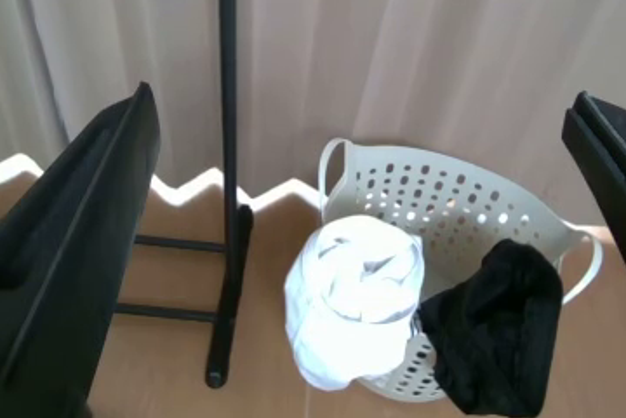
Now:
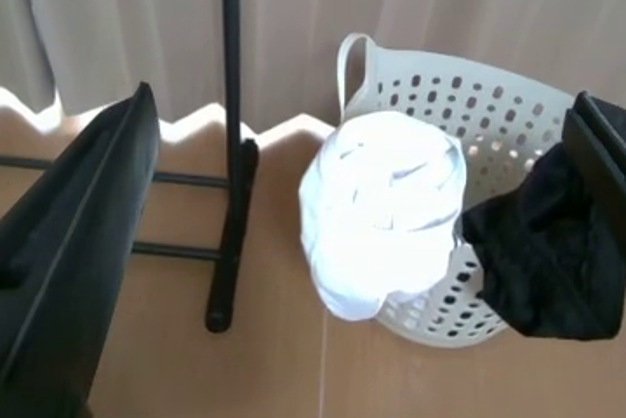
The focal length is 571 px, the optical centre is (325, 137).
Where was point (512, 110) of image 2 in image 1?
[473, 194]
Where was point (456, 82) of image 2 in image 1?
[425, 169]
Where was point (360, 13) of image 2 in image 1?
[343, 103]
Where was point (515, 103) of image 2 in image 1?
[476, 189]
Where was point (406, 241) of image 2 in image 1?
[370, 334]
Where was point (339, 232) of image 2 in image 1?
[317, 325]
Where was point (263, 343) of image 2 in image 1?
[255, 398]
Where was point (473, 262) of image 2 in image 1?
[428, 345]
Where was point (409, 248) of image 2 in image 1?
[373, 340]
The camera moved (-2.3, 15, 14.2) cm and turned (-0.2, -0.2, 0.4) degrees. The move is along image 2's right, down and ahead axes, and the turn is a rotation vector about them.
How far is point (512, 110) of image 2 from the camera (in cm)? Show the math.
In image 1: (473, 194)
Lens distortion: small
With the camera's turn undone = (473, 194) rotated by (0.2, 0.2, -0.4) degrees = (475, 191)
Shift in y = 191 - 110 = 81 px
Pixels from centre = 191 - 137 = 54 px
Depth = (focal length · move down - pixels from centre · move ahead) / shift = (571 · 15 - 54 · 14.2) / 81 = (8565 - 766.8) / 81 = 7798.2 / 81 = 96.3 cm
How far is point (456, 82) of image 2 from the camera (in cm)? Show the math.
In image 1: (425, 169)
Lens distortion: small
With the camera's turn undone = (425, 169) rotated by (0.2, 0.2, -0.4) degrees = (427, 166)
Shift in y = 166 - 82 = 84 px
Pixels from centre = 166 - 137 = 29 px
Depth = (focal length · move down - pixels from centre · move ahead) / shift = (571 · 15 - 29 · 14.2) / 84 = (8565 - 411.8) / 84 = 8153.2 / 84 = 97.1 cm
